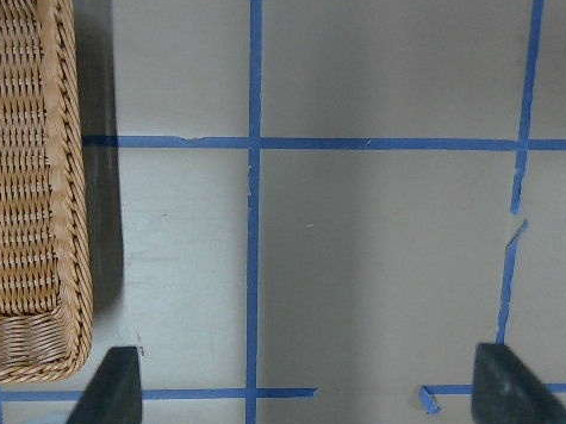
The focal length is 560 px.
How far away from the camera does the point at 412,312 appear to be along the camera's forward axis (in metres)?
0.517

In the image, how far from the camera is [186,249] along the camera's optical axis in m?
0.487

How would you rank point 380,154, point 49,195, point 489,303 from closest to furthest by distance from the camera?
point 49,195, point 380,154, point 489,303

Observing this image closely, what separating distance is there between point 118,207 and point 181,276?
0.081 meters

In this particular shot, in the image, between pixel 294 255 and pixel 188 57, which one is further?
pixel 294 255

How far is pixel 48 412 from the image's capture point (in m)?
0.503

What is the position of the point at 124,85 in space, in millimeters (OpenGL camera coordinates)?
(-130, 104, -457)

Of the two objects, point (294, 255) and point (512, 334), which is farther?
point (512, 334)

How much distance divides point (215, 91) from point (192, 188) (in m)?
0.084

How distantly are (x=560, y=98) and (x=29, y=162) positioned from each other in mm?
455

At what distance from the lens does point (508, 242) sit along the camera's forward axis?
0.514 meters

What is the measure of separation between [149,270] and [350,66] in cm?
24.7

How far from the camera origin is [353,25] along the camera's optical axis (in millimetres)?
467

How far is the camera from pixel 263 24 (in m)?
0.460

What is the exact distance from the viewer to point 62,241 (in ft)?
1.448

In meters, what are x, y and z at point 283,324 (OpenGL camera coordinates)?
(0.000, -0.103, -0.508)

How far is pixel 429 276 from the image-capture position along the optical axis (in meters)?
0.513

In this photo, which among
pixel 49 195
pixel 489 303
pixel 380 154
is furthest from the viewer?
pixel 489 303

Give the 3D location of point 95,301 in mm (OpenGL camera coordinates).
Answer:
(-167, -80, -489)

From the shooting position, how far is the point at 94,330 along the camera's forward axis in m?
0.494

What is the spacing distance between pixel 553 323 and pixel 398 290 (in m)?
0.156

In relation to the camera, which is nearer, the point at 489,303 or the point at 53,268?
the point at 53,268

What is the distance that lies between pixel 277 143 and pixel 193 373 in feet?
0.733
